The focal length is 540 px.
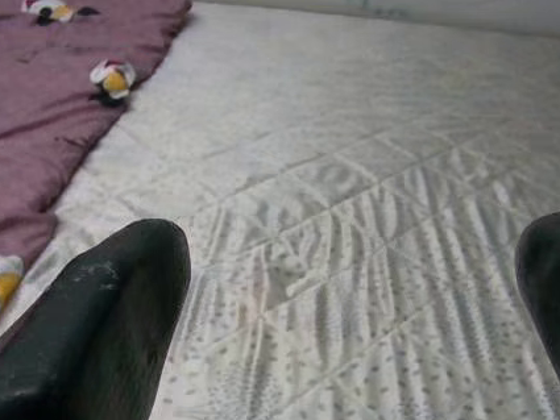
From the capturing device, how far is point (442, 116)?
90.2cm

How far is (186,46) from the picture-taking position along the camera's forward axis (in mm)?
1065

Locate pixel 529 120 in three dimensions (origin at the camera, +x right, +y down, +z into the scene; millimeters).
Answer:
(436, -157, 909)

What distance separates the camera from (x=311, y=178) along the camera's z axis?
735mm

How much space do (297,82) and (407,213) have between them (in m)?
0.393

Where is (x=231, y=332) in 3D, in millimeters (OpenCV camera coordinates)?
(-46, 119, 524)

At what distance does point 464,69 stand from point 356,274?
2.182ft

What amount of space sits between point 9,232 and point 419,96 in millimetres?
687

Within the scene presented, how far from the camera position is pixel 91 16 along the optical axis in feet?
3.458

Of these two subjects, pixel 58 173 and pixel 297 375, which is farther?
pixel 58 173

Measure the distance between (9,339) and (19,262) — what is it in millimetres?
562

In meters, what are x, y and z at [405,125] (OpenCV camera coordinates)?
(0.205, -0.138, 0.869)

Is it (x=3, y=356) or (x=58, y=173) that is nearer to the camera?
(x=3, y=356)

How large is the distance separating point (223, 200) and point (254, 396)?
0.286m

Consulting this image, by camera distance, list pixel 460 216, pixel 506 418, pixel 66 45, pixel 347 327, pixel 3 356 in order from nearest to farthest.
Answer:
pixel 3 356 < pixel 506 418 < pixel 347 327 < pixel 460 216 < pixel 66 45

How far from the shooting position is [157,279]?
0.088 meters

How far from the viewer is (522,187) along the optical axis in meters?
0.745

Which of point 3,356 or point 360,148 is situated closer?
point 3,356

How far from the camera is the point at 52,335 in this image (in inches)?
2.55

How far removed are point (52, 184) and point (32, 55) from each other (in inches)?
13.53

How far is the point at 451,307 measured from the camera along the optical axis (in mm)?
557

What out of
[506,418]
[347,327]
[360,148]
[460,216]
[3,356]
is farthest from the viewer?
[360,148]

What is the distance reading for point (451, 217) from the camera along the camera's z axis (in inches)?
26.76
